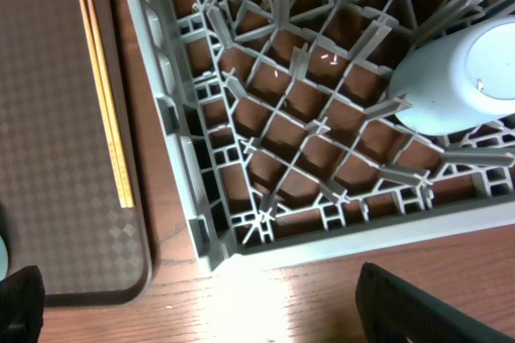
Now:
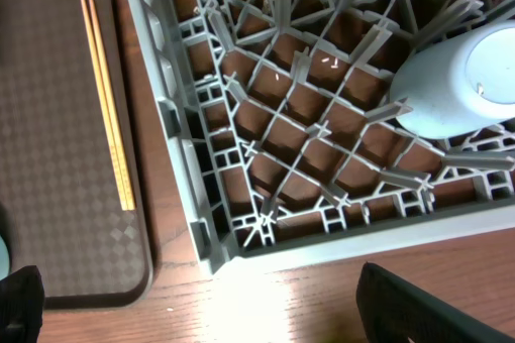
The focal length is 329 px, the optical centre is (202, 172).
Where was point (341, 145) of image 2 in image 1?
[340, 142]
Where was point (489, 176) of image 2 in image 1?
[488, 172]
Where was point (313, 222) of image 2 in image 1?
[312, 219]
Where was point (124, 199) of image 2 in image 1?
[123, 196]
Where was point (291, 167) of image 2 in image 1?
[290, 164]
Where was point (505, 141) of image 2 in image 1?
[504, 138]
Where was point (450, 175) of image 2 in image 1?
[449, 171]
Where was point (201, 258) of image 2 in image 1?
[200, 255]
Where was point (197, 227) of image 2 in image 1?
[196, 224]
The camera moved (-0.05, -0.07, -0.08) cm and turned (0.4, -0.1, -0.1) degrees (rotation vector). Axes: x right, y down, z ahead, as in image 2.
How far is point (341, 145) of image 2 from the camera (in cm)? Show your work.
In image 1: (340, 142)
Lens distortion: small
With the camera's turn undone = (340, 142) rotated by (-0.4, 0.1, 0.1) degrees = (341, 145)
Shift in x = 341 - 341 = 0 px, too small to triangulate
Estimated depth ≈ 30.7 cm
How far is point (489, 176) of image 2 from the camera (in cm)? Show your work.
In image 1: (488, 172)
Lens distortion: small
With the camera's turn undone = (488, 172) rotated by (-0.4, 0.1, 0.1) degrees = (489, 175)
Shift in y = 175 - 176 = -1 px, too small to triangulate
Estimated depth ≈ 27.5 cm
